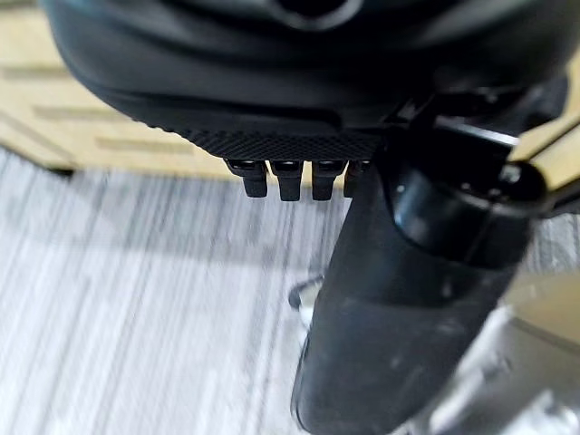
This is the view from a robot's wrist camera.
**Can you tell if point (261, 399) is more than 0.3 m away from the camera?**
Yes

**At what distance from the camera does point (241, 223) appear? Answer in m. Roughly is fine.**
0.69 m

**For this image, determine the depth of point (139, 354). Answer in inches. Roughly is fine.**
24 in

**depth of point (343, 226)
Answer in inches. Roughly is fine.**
3 in

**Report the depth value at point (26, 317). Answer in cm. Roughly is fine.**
67 cm

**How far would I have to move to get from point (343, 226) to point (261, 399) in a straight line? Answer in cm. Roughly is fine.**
62 cm

